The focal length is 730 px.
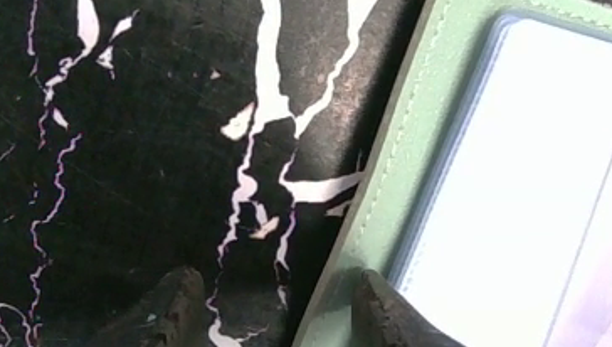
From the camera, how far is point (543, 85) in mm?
138

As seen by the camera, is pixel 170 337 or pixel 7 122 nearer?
pixel 170 337

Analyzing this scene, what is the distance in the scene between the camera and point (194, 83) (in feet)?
0.428

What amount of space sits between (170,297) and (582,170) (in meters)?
0.085

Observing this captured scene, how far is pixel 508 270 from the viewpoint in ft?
0.506

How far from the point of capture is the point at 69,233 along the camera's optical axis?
138mm

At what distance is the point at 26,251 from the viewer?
0.453 feet

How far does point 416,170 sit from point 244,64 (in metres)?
0.040

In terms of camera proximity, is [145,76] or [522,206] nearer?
[145,76]

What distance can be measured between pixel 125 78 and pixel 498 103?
0.069 m

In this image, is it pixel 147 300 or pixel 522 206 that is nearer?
pixel 147 300

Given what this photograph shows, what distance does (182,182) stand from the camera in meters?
0.139

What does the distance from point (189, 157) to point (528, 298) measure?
0.079 metres

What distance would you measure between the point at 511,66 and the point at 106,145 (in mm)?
76

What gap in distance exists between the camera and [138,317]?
0.112m

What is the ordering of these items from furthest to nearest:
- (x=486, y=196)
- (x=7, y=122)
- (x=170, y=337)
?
(x=486, y=196), (x=7, y=122), (x=170, y=337)

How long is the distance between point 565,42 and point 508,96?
0.046 feet

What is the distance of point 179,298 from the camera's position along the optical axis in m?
0.121

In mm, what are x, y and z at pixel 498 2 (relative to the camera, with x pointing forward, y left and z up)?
(133, -35, 31)

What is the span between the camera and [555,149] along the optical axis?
0.473 feet

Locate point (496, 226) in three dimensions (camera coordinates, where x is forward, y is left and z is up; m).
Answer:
(0.150, -0.039, -0.011)

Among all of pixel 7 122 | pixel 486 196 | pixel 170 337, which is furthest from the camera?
pixel 486 196

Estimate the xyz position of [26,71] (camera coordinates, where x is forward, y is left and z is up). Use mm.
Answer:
(123, 48, 17)
